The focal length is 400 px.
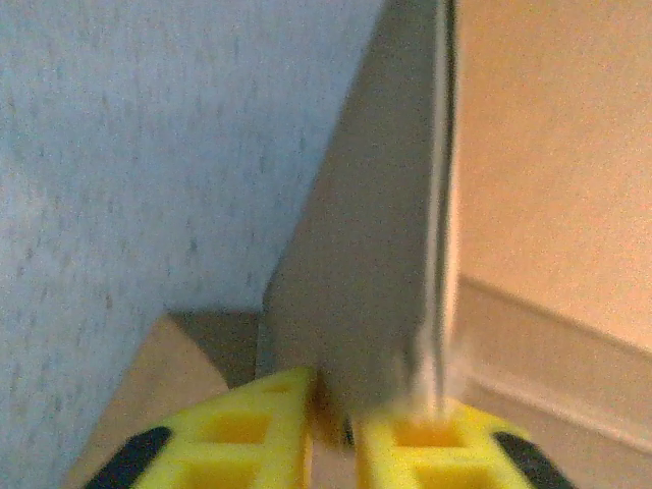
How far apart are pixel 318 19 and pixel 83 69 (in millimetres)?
156

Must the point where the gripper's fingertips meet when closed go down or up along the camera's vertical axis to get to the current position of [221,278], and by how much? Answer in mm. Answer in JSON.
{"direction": "up", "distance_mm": 19}

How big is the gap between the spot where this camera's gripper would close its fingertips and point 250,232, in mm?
112

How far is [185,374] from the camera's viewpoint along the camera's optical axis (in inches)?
6.15

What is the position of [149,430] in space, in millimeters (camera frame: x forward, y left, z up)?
(63, 28, -30)

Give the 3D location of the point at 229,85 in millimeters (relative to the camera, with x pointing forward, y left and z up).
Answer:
(229, 56, 92)

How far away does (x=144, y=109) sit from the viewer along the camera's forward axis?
20.7 cm

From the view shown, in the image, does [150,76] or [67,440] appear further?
[150,76]

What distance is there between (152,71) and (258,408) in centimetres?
21.2

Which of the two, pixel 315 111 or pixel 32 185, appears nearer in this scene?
pixel 32 185

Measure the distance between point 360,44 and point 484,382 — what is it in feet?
0.755

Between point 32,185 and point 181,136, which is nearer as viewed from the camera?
point 32,185

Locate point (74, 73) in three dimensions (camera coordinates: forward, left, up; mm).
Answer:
(205, 132, 89)

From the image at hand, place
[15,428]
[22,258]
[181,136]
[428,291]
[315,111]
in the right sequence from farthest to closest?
[315,111]
[181,136]
[22,258]
[15,428]
[428,291]

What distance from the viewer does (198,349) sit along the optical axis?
0.529 ft

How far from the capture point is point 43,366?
0.476 feet

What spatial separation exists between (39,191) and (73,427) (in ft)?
0.334

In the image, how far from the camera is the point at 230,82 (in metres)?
0.230

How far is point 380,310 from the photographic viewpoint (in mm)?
66

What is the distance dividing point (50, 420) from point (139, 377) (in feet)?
0.100

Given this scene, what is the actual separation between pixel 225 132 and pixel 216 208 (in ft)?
0.156

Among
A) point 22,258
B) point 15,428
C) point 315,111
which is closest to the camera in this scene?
point 15,428

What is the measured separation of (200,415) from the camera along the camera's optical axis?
68 millimetres

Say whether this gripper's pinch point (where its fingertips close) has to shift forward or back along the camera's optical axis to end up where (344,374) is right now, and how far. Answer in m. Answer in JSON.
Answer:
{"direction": "back", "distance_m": 0.018}

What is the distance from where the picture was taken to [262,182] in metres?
0.205

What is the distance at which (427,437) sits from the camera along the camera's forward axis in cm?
6.3

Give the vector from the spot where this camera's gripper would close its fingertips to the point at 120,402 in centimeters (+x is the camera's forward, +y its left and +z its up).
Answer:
(5.3, 7.8, -2.5)
